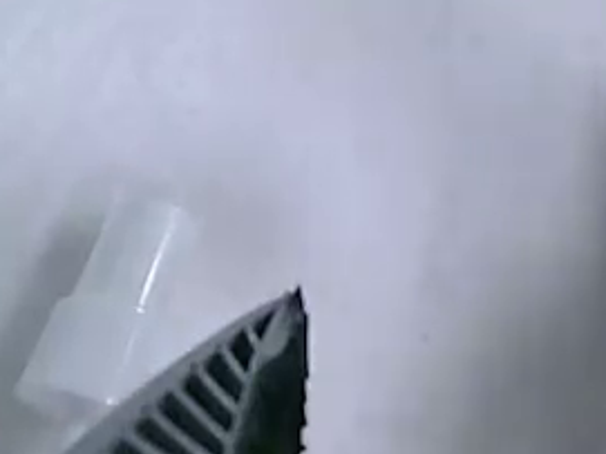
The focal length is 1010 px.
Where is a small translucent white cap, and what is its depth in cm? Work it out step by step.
Location: (90, 356)
Endpoints: (69, 415), (174, 205)
Apparent span = sqrt((174 - 69)^2 + (415 - 205)^2) = 235 px
Real span ≈ 4.3 cm
Distance from the camera = focal length * real span / apparent span = 1010 * 4.3 / 235 = 18.5 cm
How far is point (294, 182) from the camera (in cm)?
21.4
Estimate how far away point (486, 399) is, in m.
0.201
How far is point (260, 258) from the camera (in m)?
0.203
